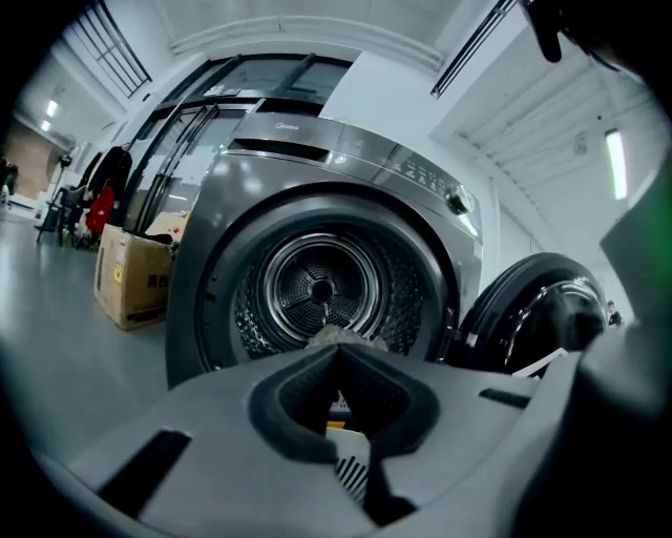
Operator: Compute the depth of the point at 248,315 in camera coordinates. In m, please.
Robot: 0.570 m.
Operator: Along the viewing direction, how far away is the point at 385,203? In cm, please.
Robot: 24.9 cm.
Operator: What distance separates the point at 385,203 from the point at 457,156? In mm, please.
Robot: 2133 mm.
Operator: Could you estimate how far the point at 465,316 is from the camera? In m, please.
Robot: 0.246 m.
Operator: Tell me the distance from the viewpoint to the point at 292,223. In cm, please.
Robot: 23.1 cm.
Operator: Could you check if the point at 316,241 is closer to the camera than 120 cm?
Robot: Yes.
